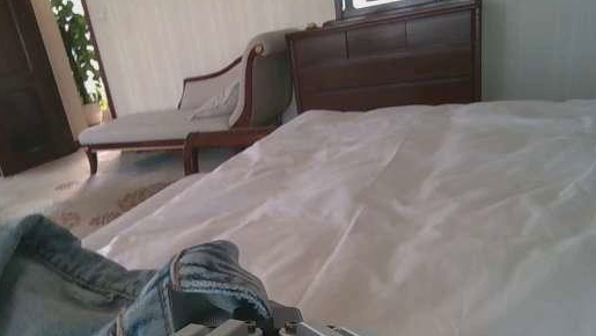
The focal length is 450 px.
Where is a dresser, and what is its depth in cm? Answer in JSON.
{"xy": [387, 52], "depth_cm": 281.2}
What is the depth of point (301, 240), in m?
0.69
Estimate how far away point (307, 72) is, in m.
3.09
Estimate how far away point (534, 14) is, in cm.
283.2
